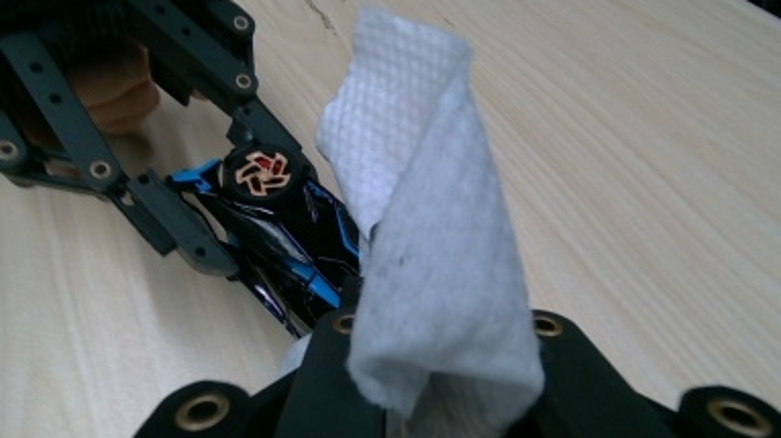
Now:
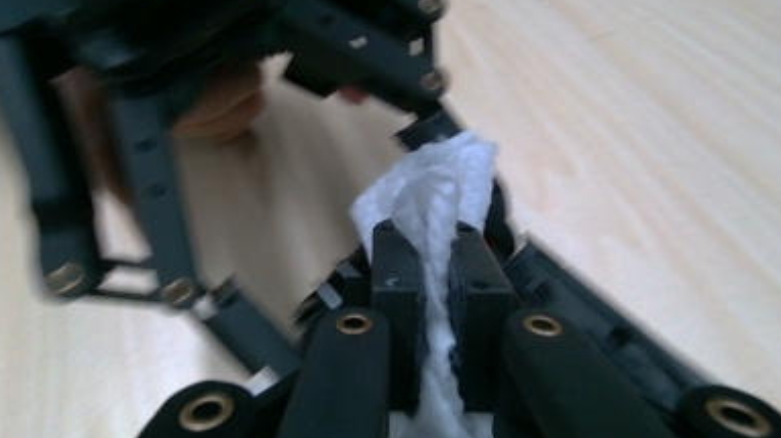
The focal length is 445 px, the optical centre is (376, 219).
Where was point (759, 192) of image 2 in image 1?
[562, 177]
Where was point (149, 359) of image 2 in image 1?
[84, 312]
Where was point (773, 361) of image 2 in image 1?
[556, 290]
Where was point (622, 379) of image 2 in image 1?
on the gripper
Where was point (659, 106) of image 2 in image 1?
[501, 115]
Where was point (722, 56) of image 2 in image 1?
[550, 78]
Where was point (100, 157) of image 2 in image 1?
moved
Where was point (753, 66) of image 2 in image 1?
[570, 87]
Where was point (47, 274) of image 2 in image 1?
moved
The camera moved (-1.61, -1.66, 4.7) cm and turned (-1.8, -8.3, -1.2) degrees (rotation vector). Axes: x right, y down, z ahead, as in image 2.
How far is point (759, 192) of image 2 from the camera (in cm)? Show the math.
In image 1: (562, 177)
Lens distortion: small
Corrected for the turn = (562, 177) rotated by (1.8, 8.3, 1.2) degrees = (645, 164)
Disparity in x = 645 - 759 = -114 px
Pixels from centre = 645 - 376 = 269 px
Depth = (focal length * move right - pixels from centre * move ahead) / disparity = (445 * (-1.61) - 269 * 4.7) / (-114) = (-716.45 - 1264.3) / (-114) = -1980.75 / (-114) = 17.4 cm
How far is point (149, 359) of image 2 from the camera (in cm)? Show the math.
In image 1: (84, 312)
Lens distortion: small
Corrected for the turn = (84, 312) rotated by (1.8, 8.3, 1.2) degrees = (169, 286)
Disparity in y = 286 - 359 = -73 px
Pixels from centre = 286 - 219 = 67 px
Depth = (focal length * move down - pixels from centre * move ahead) / disparity = (445 * (-1.66) - 67 * 4.7) / (-73) = (-738.7 - 314.9) / (-73) = -1053.6 / (-73) = 14.4 cm
